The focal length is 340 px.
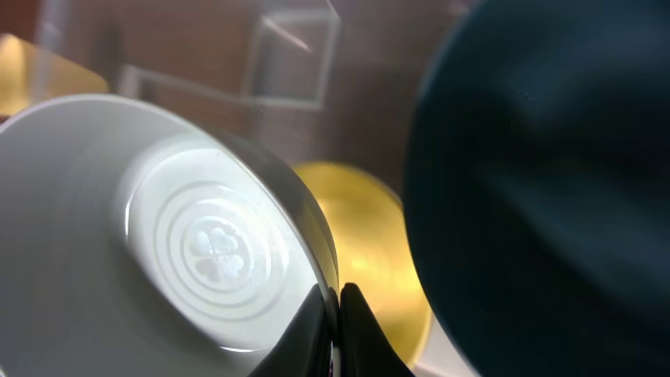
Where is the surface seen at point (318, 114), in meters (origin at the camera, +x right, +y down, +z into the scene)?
(-0.010, -0.053, 0.247)

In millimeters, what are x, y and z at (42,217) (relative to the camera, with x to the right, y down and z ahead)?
(-104, 11, 121)

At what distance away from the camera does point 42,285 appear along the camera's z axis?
0.398 feet

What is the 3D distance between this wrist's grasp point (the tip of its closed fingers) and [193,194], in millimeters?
67

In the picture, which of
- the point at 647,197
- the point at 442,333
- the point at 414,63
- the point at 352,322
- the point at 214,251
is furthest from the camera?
the point at 414,63

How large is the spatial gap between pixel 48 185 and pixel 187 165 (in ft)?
0.161

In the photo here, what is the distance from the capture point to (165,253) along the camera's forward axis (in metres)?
0.133

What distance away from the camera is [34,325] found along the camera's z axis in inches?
4.63

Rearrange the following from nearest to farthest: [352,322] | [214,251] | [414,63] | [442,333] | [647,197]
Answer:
[352,322] < [214,251] < [647,197] < [442,333] < [414,63]

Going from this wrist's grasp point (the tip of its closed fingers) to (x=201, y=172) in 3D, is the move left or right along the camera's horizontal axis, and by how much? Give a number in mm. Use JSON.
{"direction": "left", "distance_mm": 46}

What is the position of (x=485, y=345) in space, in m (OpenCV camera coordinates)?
(0.051, 0.053, 0.113)

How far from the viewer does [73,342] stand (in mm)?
122

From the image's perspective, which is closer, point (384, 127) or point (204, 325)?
point (204, 325)

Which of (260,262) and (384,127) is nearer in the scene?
(260,262)

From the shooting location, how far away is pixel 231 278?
0.423 feet

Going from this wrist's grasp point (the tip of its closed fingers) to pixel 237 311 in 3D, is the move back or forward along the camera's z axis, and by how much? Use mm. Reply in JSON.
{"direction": "forward", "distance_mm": 37}

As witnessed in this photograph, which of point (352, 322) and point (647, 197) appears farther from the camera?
point (647, 197)

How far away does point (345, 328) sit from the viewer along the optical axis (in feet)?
0.222

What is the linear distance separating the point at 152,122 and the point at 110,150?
2.2cm

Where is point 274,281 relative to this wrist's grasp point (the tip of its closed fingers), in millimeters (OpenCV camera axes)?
(-21, 0, 31)

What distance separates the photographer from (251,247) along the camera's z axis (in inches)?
4.89

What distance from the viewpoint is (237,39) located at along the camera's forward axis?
0.963 ft

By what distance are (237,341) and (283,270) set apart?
0.039 m

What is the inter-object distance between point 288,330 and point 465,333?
0.240 ft

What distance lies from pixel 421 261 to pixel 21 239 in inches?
5.54

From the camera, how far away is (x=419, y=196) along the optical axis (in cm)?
12.7

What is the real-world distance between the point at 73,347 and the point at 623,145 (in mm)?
244
